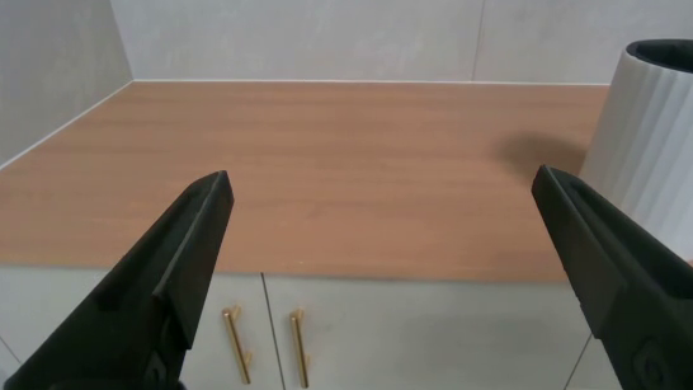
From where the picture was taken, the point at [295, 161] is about 61.6 cm away.
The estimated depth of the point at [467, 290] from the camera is 45.2 cm.
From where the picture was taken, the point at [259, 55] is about 92.0 cm away.
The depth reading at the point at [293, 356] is 56.0 cm.
